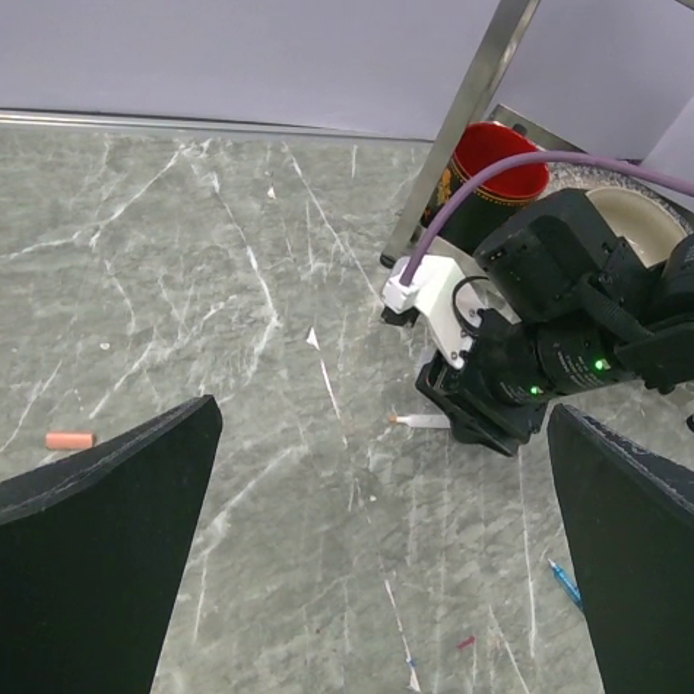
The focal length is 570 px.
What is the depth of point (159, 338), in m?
0.495
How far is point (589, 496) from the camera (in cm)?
11.6
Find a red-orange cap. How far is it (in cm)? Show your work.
Pixel: (67, 439)
Endpoints: (46, 440), (95, 440)
Size in pixels = 95 - 46 = 49 px
True size ≈ 3.4 cm
Depth = focal length · true size / size in pixels = 570 · 3.4 / 49 = 39.6 cm
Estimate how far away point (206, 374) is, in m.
0.489
